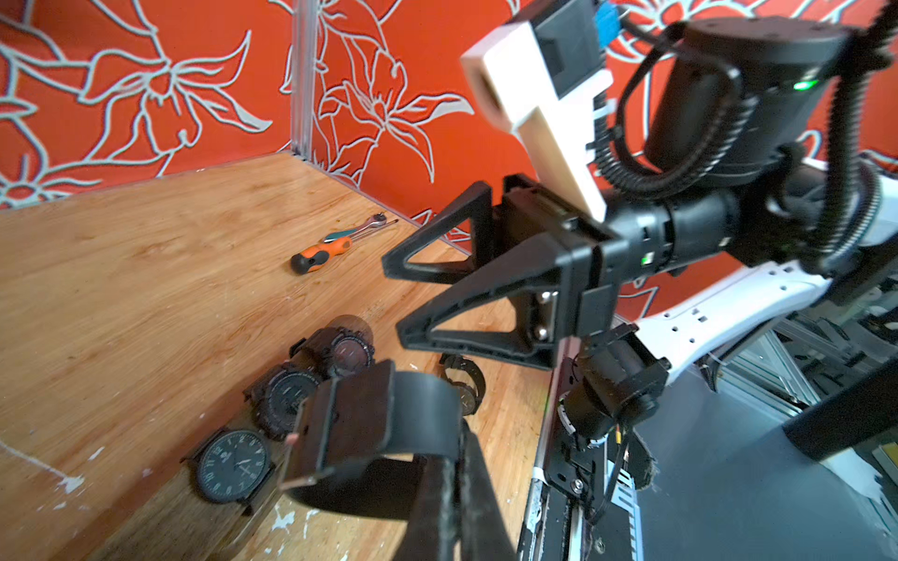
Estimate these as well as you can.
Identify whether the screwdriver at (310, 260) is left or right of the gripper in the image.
Hmm, left.

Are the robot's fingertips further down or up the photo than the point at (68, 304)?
The robot's fingertips are further down in the photo.

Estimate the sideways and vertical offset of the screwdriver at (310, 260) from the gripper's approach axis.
Move 21.2 cm left and 10.8 cm down.

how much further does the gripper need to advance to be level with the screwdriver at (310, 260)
Roughly 35.9 cm ahead of the tips.

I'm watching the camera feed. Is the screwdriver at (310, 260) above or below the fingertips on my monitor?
In the image, the screwdriver at (310, 260) is above the fingertips.

